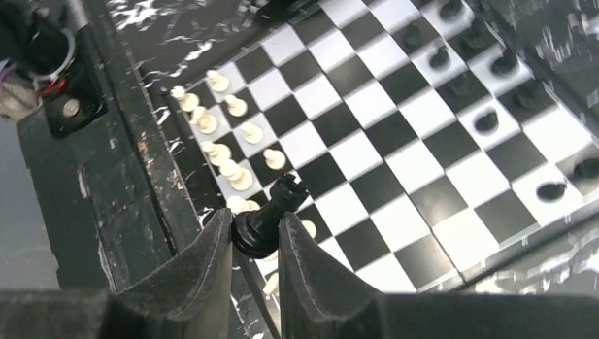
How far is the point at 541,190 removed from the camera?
307 mm

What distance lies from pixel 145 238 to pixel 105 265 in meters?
0.05

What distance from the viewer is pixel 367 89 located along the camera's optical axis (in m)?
0.36

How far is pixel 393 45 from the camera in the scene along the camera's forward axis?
1.189ft

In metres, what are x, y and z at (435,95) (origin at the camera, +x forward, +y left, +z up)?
(0.343, -0.107, 0.059)

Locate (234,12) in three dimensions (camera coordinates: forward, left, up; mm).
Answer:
(431, 68, 164)

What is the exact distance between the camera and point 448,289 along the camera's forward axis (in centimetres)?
30.3

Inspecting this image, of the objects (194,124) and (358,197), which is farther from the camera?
(194,124)

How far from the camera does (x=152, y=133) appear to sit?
1.362ft

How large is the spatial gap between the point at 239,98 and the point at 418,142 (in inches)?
6.32

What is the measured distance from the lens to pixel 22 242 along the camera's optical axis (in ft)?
1.35

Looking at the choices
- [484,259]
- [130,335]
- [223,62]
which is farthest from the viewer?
[223,62]

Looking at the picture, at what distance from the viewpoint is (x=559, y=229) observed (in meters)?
0.30

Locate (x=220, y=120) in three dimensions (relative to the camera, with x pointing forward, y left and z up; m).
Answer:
(0.379, 0.072, 0.044)

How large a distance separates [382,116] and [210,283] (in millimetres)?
287

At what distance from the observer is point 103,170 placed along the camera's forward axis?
0.41 m

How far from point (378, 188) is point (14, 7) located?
359 millimetres

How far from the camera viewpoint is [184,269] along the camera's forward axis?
0.09m

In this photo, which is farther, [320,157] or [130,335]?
[320,157]

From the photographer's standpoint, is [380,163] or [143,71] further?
[143,71]

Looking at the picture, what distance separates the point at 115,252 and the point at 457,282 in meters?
0.30

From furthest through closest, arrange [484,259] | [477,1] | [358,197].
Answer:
[477,1] > [358,197] > [484,259]

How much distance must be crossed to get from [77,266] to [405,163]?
1.040 ft
